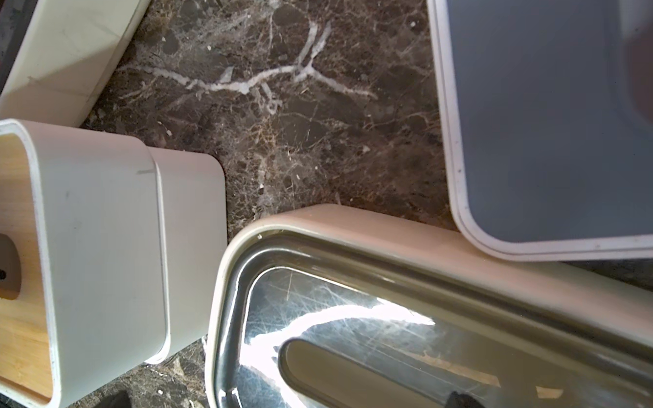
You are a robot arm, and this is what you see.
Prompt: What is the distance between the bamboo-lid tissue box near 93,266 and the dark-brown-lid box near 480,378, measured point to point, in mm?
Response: around 161 mm

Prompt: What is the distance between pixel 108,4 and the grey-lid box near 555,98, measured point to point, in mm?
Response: around 260 mm

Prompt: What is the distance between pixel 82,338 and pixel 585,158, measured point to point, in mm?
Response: around 198 mm

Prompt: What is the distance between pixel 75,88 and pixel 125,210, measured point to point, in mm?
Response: around 158 mm

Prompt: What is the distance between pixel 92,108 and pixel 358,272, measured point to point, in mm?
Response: around 288 mm

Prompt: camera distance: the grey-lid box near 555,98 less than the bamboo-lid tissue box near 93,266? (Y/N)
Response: Y

